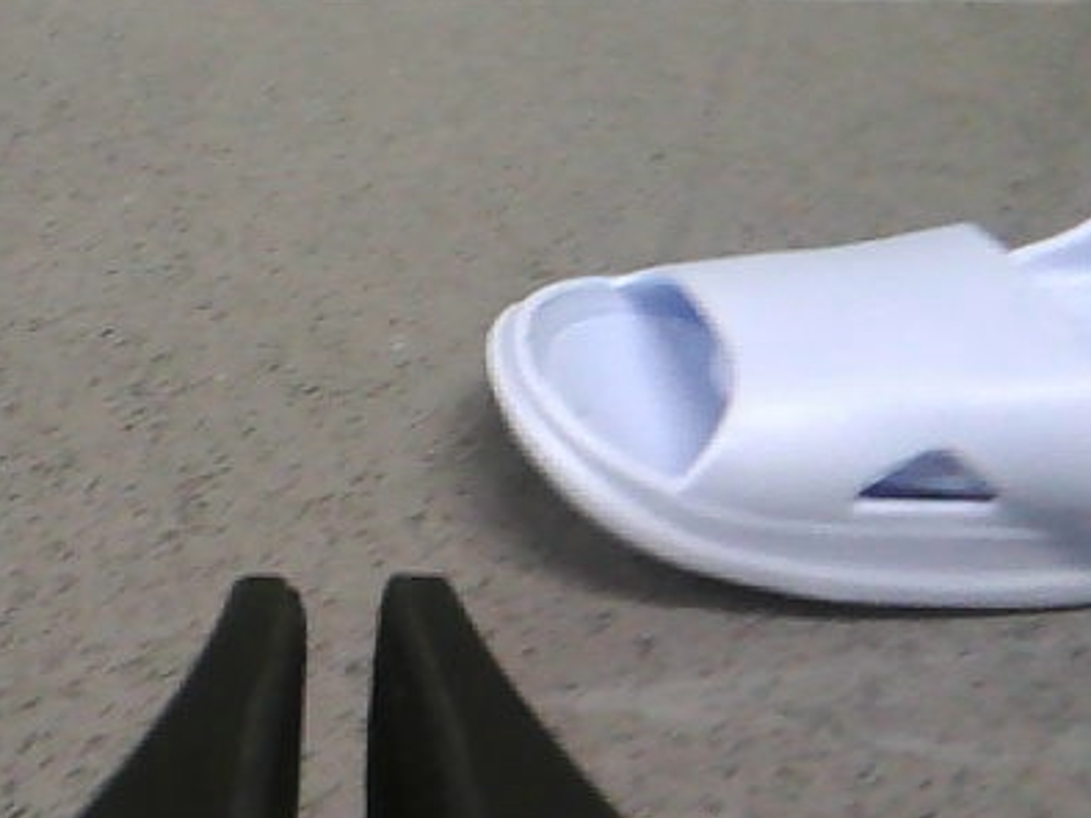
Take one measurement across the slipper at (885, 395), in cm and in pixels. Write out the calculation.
Actual size ~ 8.4 cm
Opposite edges: (855, 247), (929, 604)
Size in the image = sqrt((929 - 855)**2 + (604 - 247)**2) = 365 px
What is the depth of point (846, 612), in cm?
30.0
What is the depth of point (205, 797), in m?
0.08
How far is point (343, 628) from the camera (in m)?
0.29
